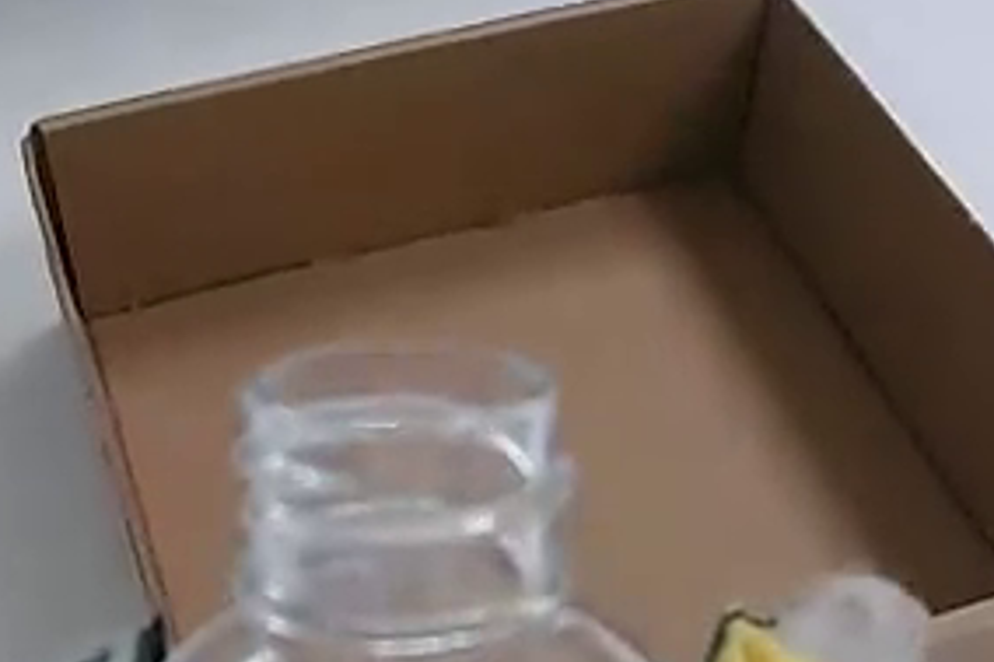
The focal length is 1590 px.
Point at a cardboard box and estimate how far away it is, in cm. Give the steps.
Location: (971, 341)
Edge pixels: (553, 12), (692, 656)
Size in the image = √((692 − 553)² + (656 − 12)²) = 659 px
Physical size ≈ 14.0 cm
Depth = focal length × physical size / size in the image = 1590 × 14.0 / 659 = 33.8 cm
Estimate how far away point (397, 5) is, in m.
0.433
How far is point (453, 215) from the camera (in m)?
0.381
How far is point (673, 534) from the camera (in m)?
0.331
